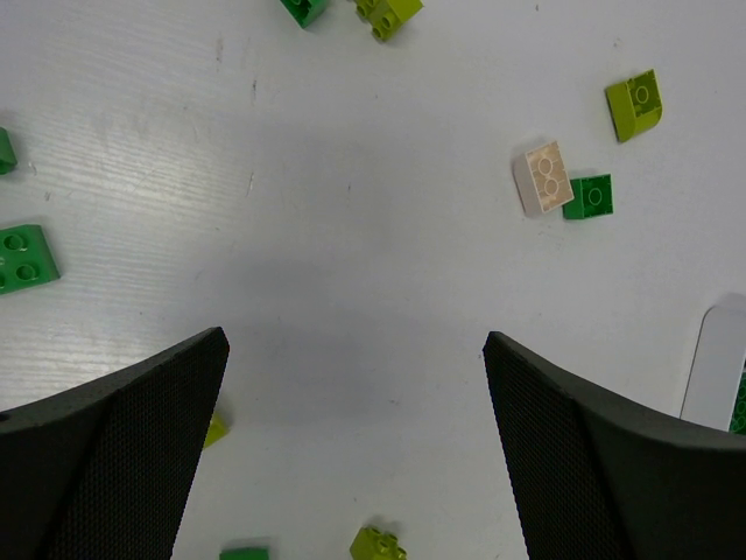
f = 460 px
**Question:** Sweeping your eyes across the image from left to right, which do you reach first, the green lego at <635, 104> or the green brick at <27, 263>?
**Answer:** the green brick

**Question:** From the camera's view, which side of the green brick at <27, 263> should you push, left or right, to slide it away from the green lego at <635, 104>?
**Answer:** right

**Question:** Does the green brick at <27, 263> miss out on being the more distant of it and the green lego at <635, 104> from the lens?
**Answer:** yes

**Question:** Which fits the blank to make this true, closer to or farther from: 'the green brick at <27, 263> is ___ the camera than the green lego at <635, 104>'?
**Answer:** closer to

